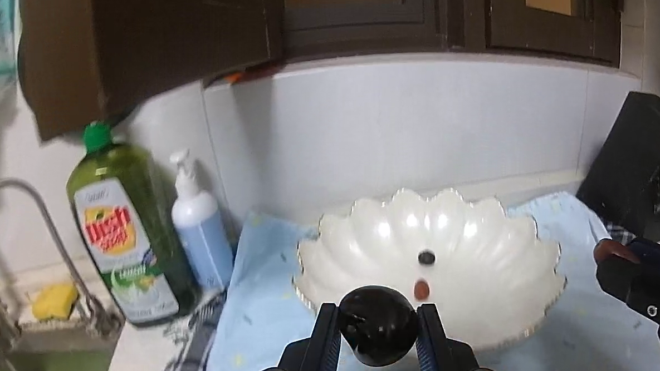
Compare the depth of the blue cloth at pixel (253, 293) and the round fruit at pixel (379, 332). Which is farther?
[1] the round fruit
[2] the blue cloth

2

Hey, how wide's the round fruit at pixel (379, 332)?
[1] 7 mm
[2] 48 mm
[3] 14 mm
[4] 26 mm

4

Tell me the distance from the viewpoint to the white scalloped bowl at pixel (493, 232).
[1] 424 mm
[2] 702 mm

1

